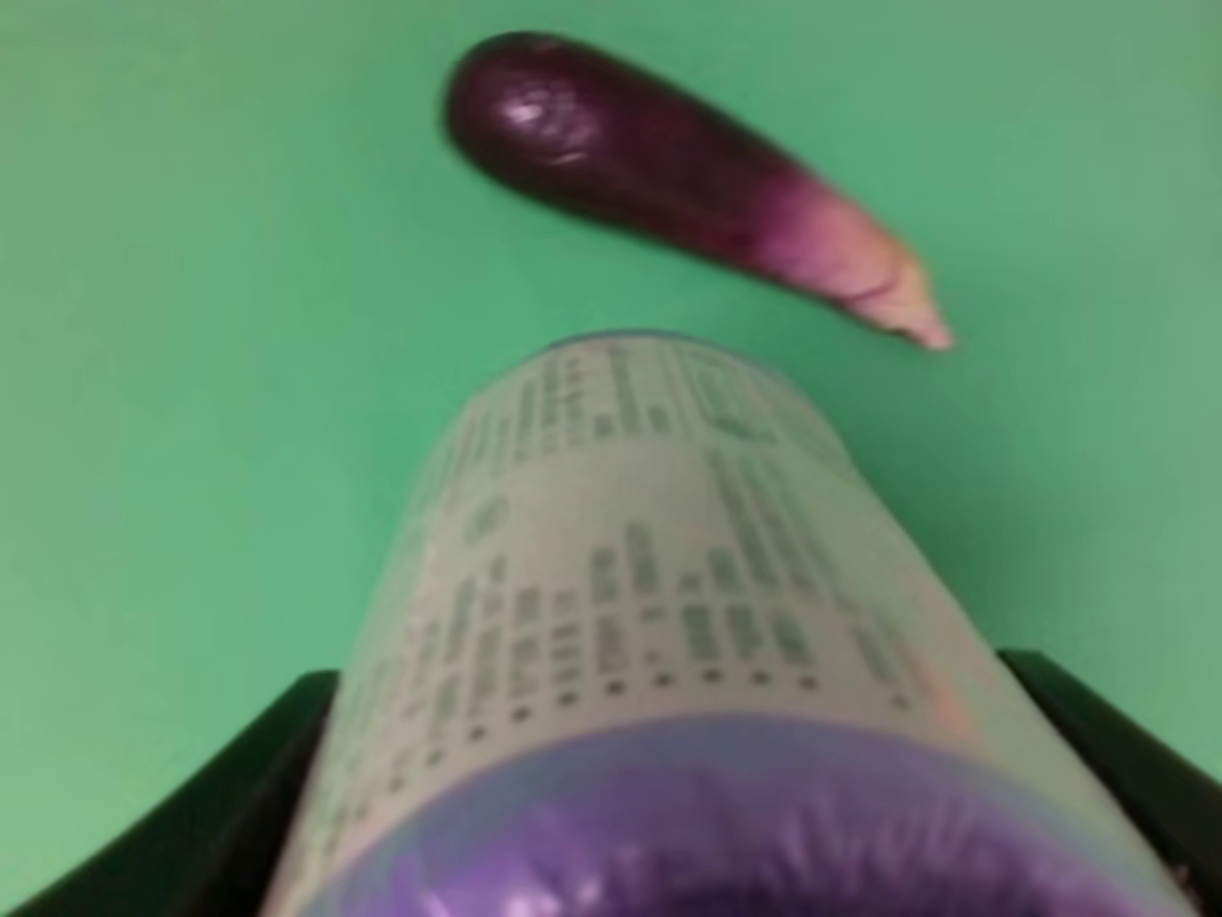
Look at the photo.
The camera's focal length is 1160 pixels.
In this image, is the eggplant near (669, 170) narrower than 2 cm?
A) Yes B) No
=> B)
